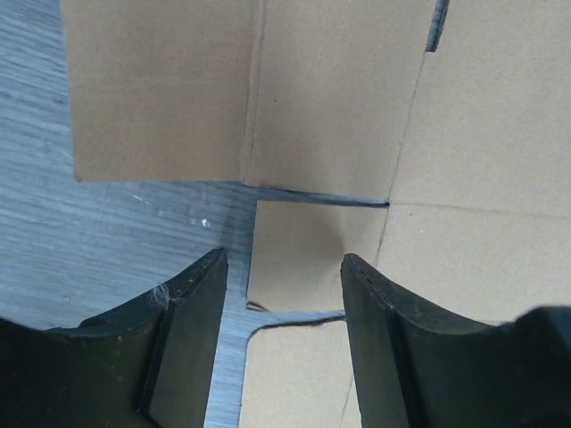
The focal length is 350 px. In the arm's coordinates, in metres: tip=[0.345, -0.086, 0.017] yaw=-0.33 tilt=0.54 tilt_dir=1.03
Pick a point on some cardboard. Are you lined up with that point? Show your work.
Cardboard: at (280, 94)
Where the gripper would land: (279, 249)
Offset right in the picture ≈ 0.000 m
Offset up in the picture ≈ 0.065 m
Picture right, in the arm's axes = (cos(yaw), sin(yaw)) = (cos(-0.33), sin(-0.33)) = (0.946, -0.324)
Picture up, in the arm's axes = (-sin(yaw), cos(yaw)) = (0.324, 0.946)
Move = offset right · picture right + offset up · picture up = 0.000 · (0.946, -0.324) + 0.065 · (0.324, 0.946) = (0.021, 0.061) m
Goal = tip + move = (0.345, -0.086) + (0.021, 0.061) = (0.366, -0.025) m
Distance to move = √(0.021² + 0.061²) = 0.065 m
Lined up (within 0.02 m)? 0.065 ≥ 0.02, so no
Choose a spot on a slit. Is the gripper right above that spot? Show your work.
Slit: at (437, 26)
Where the gripper would land: (279, 249)
Offset right in the picture ≈ 0.057 m
Offset up in the picture ≈ 0.089 m
Picture right, in the arm's axes = (cos(yaw), sin(yaw)) = (cos(-0.33), sin(-0.33)) = (0.946, -0.324)
Picture up, in the arm's axes = (-sin(yaw), cos(yaw)) = (0.324, 0.946)
Move = offset right · picture right + offset up · picture up = 0.057 · (0.946, -0.324) + 0.089 · (0.324, 0.946) = (0.083, 0.066) m
Goal = tip + move = (0.345, -0.086) + (0.083, 0.066) = (0.428, -0.020) m
Distance to move = √(0.083² + 0.066²) = 0.106 m
Lined up (within 0.02 m)? 0.106 ≥ 0.02, so no
